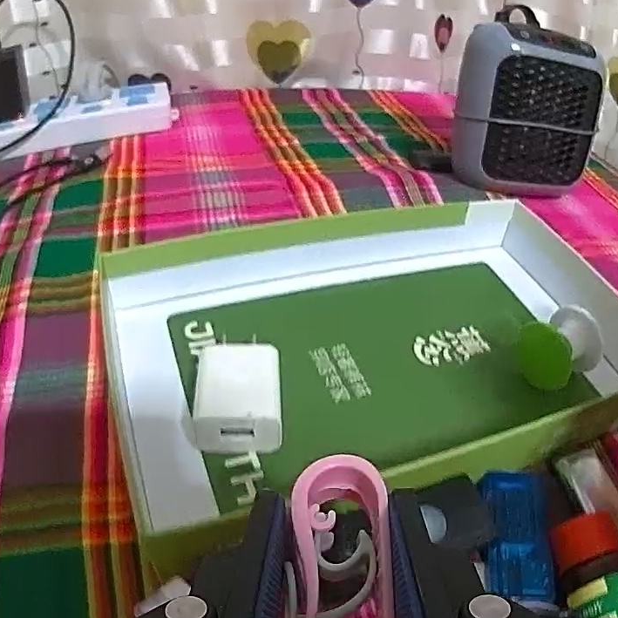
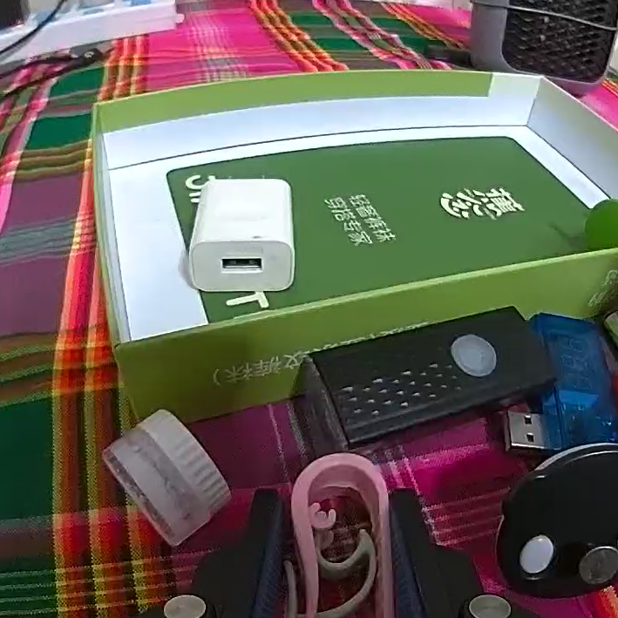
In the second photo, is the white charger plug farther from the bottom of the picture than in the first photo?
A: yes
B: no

A: yes

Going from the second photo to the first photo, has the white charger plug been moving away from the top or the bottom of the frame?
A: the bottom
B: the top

B: the top

